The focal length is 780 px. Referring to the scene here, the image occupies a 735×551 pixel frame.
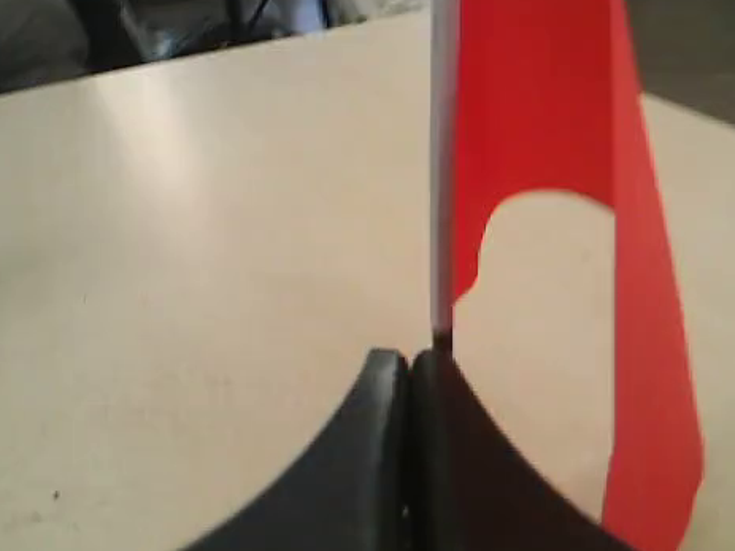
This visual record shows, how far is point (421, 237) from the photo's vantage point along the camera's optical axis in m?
0.45

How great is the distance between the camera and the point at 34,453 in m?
0.33

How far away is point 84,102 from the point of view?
0.69 m

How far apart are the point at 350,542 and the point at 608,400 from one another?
275 millimetres

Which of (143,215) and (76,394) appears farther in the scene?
(143,215)

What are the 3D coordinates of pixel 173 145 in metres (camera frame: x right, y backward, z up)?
(-0.147, -0.592, 0.099)

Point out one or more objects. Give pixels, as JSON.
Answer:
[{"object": "flag", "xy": [535, 69]}]

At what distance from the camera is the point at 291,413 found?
337mm

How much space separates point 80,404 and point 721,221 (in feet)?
1.12

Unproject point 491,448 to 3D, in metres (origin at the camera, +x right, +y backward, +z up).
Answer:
(0.014, -0.089, -0.019)

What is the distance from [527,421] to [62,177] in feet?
1.29

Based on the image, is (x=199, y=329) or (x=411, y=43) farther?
(x=411, y=43)

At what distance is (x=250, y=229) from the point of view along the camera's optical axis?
47.3 cm

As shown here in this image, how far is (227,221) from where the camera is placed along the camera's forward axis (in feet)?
1.59

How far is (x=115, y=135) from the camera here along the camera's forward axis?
0.62 m

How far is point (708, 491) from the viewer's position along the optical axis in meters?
0.28

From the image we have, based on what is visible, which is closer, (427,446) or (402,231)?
(427,446)

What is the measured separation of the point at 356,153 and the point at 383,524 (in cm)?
49.0
